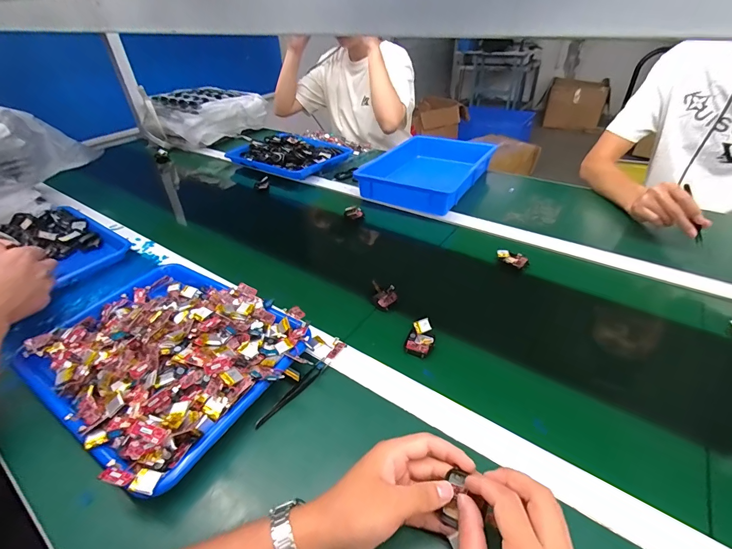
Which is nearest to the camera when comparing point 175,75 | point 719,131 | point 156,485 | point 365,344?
point 156,485

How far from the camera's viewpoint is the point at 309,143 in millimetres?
1077

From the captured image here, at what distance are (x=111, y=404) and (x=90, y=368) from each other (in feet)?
0.34

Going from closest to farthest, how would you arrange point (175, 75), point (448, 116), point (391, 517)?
point (391, 517) → point (175, 75) → point (448, 116)

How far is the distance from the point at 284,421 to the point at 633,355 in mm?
1063

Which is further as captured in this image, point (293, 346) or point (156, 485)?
point (293, 346)

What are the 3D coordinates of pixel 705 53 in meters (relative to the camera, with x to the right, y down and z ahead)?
(0.691, -0.451, 0.734)

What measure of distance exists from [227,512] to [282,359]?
159mm

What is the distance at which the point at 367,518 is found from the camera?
279 millimetres

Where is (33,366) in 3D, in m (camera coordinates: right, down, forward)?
(-0.432, 0.119, 0.468)

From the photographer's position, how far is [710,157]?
0.77m

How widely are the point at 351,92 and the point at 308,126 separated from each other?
26.7 cm

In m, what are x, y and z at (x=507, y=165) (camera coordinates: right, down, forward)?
(0.937, -0.725, 2.390)

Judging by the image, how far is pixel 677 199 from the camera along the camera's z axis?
622 millimetres

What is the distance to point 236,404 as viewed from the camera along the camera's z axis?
1.296 feet

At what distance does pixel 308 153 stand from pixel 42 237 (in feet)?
2.02

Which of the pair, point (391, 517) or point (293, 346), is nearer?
point (391, 517)

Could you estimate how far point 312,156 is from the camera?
0.99m

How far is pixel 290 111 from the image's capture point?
1232 mm

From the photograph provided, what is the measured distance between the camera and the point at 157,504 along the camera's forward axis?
0.36m

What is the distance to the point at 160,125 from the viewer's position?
113.8 cm

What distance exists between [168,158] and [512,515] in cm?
128.5

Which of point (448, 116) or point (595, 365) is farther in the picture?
point (448, 116)
